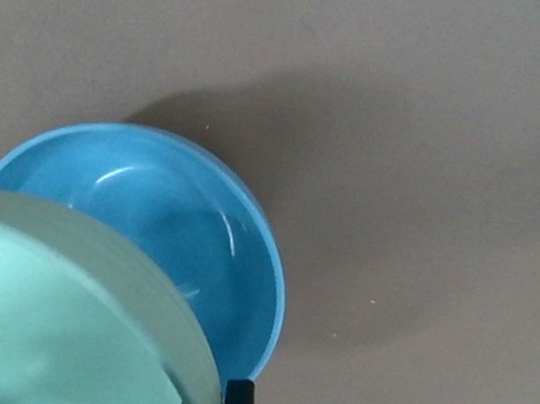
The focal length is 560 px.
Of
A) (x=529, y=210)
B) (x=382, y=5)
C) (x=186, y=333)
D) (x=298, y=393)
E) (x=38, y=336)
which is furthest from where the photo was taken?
(x=298, y=393)

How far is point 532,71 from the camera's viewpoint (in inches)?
8.86

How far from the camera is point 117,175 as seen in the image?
0.242 metres

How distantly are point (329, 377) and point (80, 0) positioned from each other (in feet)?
0.698

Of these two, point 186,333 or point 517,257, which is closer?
point 186,333

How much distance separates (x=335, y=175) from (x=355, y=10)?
0.070 metres

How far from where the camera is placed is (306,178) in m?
0.251

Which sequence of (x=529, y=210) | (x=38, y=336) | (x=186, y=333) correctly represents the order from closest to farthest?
(x=186, y=333) → (x=38, y=336) → (x=529, y=210)

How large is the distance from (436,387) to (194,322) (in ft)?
0.581

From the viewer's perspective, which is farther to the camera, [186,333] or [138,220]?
[138,220]

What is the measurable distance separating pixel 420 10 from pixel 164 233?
0.470 ft

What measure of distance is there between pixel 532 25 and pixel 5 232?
0.202 metres

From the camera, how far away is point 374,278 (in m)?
0.263

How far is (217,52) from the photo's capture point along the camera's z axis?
23.8 centimetres

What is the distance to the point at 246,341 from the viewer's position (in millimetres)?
241

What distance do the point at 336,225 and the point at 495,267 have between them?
74mm

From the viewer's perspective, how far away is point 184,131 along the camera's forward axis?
25.1 cm

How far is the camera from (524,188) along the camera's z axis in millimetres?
241

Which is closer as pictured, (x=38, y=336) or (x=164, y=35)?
(x=38, y=336)

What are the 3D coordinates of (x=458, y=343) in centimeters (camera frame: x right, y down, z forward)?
(9.0, 6.8, 26.9)

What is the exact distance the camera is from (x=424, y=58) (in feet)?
0.749

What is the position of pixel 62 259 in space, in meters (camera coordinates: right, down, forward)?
(-0.044, 0.012, 0.118)

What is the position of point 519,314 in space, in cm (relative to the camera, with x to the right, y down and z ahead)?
(11.5, 5.2, 26.0)
